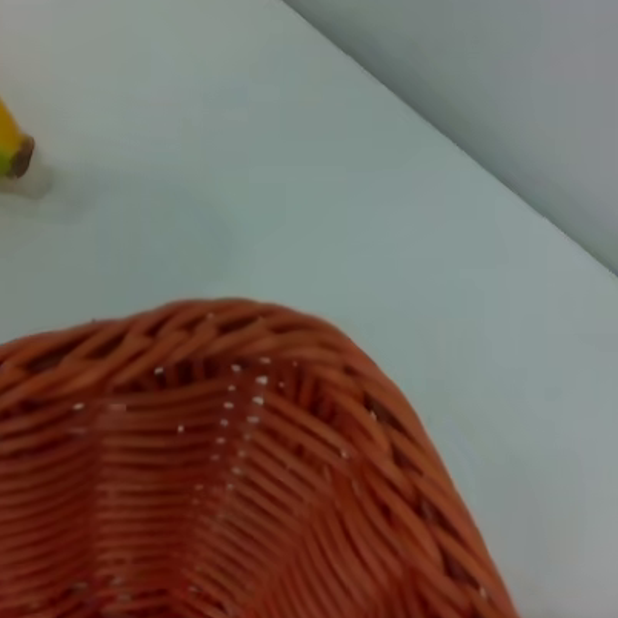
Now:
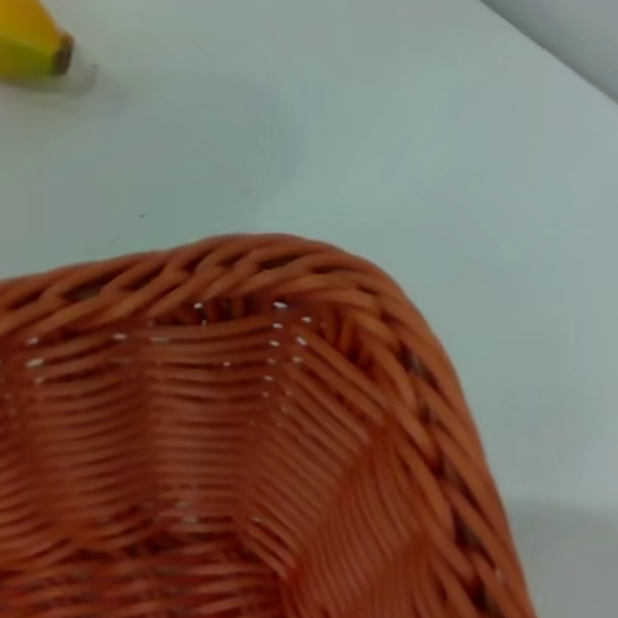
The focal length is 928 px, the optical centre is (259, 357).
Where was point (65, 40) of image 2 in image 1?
[25, 142]
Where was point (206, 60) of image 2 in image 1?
[172, 171]
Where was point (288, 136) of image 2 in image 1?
[253, 251]
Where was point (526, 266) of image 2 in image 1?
[495, 399]
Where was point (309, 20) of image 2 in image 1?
[278, 138]
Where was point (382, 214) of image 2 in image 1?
hidden
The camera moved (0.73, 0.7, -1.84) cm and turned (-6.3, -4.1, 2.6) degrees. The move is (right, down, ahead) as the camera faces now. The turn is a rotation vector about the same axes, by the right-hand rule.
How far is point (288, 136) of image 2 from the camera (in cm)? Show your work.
In image 1: (253, 251)
Lens distortion: small
Corrected for the turn = (253, 251) rotated by (6.3, 4.1, -2.6) degrees = (313, 144)
Disparity in x = 313 - 288 = 25 px
Pixels from centre = 313 - 259 = 54 px
Depth = (focal length * move right - pixels from centre * move ahead) / disparity = (928 * 0.73 - 54 * (-1.84)) / 25 = (677.44 - (-99.36)) / 25 = 776.8 / 25 = 31.1 cm
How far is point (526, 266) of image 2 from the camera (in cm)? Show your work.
In image 1: (495, 399)
Lens distortion: small
Corrected for the turn = (495, 399) rotated by (6.3, 4.1, -2.6) degrees = (567, 284)
Disparity in x = 567 - 526 = 41 px
Pixels from centre = 567 - 259 = 308 px
Depth = (focal length * move right - pixels from centre * move ahead) / disparity = (928 * 0.73 - 308 * (-1.84)) / 41 = (677.44 - (-566.72)) / 41 = 1244.16 / 41 = 30.3 cm
